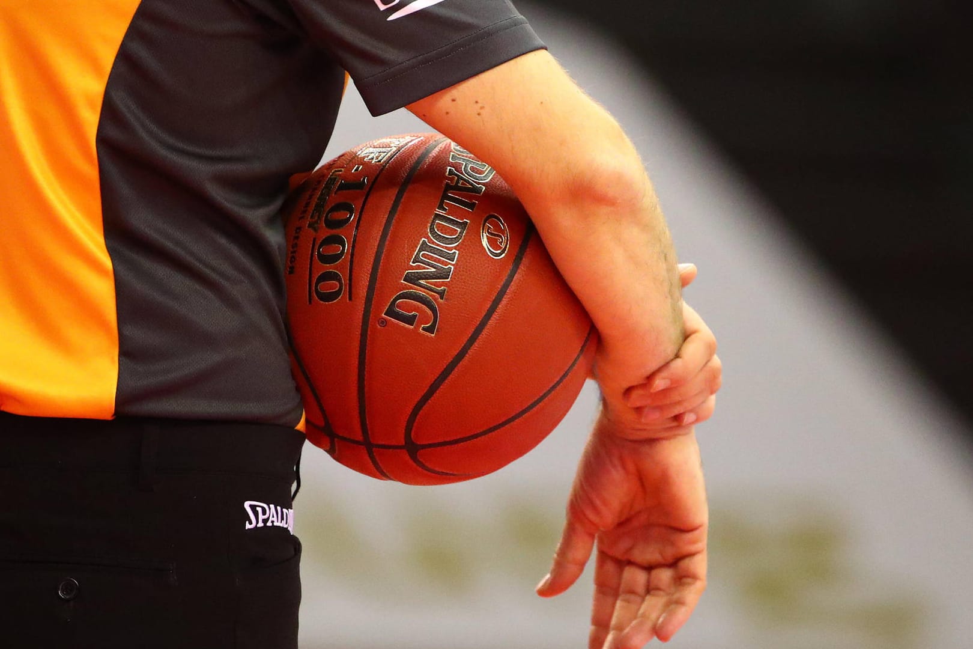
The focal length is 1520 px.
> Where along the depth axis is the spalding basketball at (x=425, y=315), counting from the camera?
As far as I can tell, the spalding basketball at (x=425, y=315) is 102 cm from the camera.
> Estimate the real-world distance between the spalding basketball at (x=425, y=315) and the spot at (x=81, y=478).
Between the spalding basketball at (x=425, y=315) and the spot at (x=81, y=478), the distance is 25 cm.
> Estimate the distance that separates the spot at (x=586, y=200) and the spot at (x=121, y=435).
The vector from the spot at (x=586, y=200) to the spot at (x=121, y=435) has a length of 33 cm.
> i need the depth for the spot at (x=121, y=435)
From the viewpoint of this photo, the spot at (x=121, y=435) is 92 cm away.
